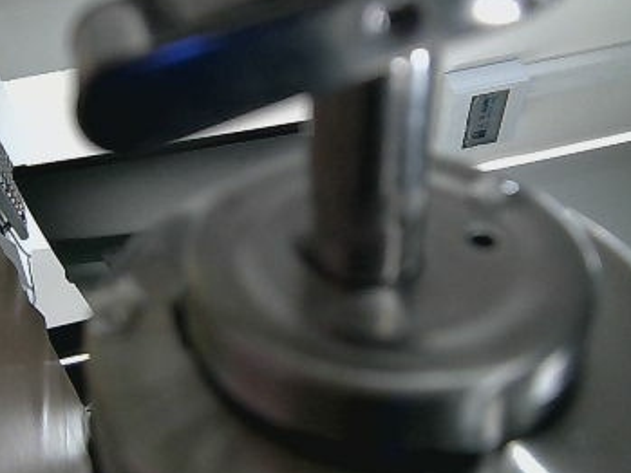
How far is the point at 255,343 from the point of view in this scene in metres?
0.13

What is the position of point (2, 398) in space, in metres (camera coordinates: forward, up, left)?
(0.701, -0.139, 0.267)

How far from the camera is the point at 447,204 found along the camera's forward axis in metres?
0.16

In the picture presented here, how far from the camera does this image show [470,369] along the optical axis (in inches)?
5.06

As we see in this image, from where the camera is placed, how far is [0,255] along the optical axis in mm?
790

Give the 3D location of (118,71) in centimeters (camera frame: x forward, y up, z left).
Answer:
(10.2, 2.1, 2.4)

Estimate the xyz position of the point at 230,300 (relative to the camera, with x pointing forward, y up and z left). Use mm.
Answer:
(140, -11, 14)

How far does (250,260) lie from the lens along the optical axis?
0.479 feet

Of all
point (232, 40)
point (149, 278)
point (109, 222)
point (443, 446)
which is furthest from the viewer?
point (109, 222)

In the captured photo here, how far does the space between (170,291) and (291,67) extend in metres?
0.06

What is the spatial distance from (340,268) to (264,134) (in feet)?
2.25

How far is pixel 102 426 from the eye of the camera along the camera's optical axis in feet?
0.45

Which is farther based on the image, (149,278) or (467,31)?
(149,278)

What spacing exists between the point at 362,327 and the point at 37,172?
706mm

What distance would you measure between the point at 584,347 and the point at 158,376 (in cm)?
7.1

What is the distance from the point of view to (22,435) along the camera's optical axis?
0.74 metres

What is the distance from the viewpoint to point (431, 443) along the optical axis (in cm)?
12.8

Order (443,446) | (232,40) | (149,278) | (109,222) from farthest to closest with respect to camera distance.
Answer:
(109,222) > (149,278) > (443,446) > (232,40)

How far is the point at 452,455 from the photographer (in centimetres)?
13.0

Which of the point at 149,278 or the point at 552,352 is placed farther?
the point at 149,278

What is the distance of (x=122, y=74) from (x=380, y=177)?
0.04 meters

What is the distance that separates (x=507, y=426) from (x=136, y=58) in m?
0.08

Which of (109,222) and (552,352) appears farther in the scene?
(109,222)
